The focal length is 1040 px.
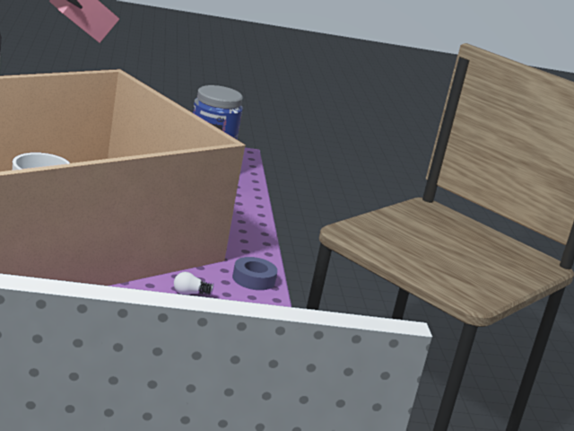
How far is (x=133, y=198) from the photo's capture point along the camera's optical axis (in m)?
1.261

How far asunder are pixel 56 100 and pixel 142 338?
0.785 m

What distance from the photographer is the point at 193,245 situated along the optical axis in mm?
1363

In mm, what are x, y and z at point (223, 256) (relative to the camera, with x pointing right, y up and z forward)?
(-85, -55, 1410)

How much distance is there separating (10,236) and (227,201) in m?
0.311

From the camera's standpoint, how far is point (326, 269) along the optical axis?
228.8cm

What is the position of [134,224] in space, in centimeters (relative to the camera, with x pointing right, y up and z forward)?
(-18.8, -1.2, 128.0)

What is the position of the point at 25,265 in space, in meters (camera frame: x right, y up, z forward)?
(-0.300, -0.057, 1.197)

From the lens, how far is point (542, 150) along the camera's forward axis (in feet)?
7.579

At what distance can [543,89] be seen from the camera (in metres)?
2.280

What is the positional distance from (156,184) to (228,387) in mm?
520

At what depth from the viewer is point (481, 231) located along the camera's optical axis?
242.4 cm

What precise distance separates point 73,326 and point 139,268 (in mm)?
556

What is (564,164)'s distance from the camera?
228.1cm

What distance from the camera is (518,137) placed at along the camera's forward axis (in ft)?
7.685

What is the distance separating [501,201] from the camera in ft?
7.882
